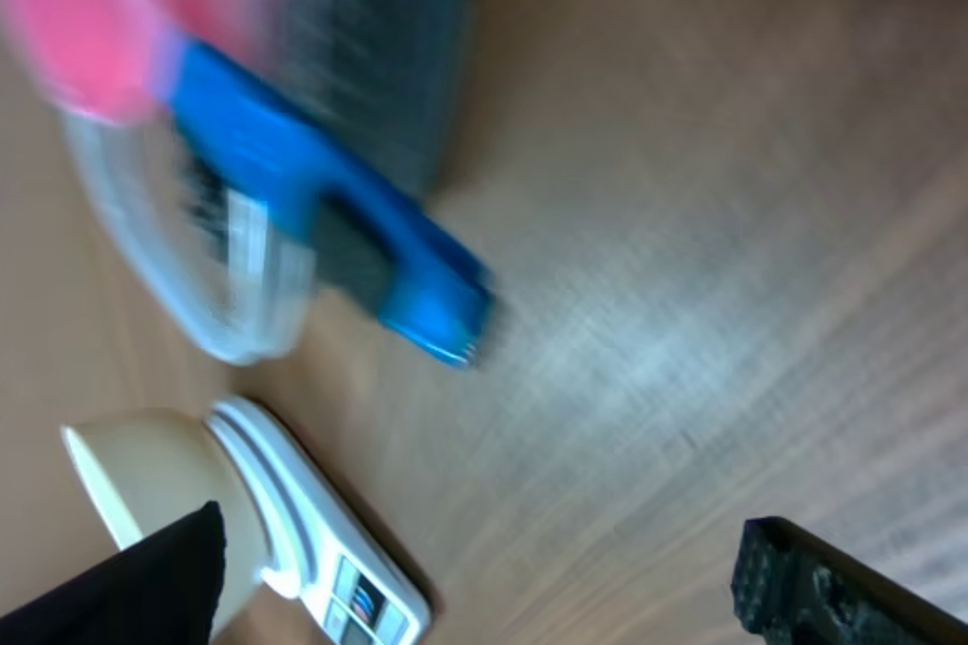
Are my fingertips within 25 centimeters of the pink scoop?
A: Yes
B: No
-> A: Yes
